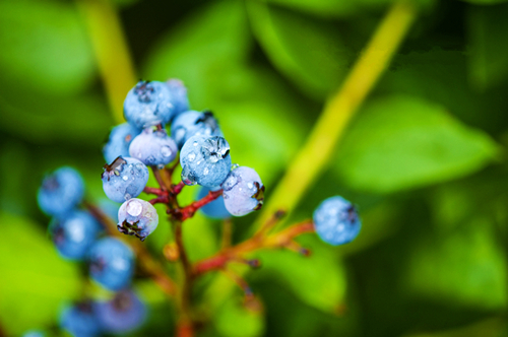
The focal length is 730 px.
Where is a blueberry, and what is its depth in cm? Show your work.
Pixel: (205, 160)
Opposite edges: (190, 184), (220, 137)
Apparent span = sqrt((220 - 190)^2 + (184 - 137)^2) = 56 px
True span: about 1.0 cm
Depth = focal length * true span / apparent span = 730 * 1.0 / 56 = 13.0 cm
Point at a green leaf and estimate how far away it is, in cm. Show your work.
Pixel: (408, 146)
Opposite edges: (339, 150), (494, 142)
Apparent span = sqrt((494 - 339)^2 + (150 - 142)^2) = 155 px
True span: about 4.6 cm
Depth = focal length * true span / apparent span = 730 * 4.6 / 155 = 21.7 cm
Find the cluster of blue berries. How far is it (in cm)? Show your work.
Pixel: (165, 150)
Opposite edges: (116, 126), (260, 205)
Apparent span = sqrt((260 - 116)^2 + (205 - 126)^2) = 164 px
True span: about 3.2 cm
Depth = focal length * true span / apparent span = 730 * 3.2 / 164 = 14.2 cm
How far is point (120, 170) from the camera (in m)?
0.14
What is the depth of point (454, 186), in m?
0.22
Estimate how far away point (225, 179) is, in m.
0.14
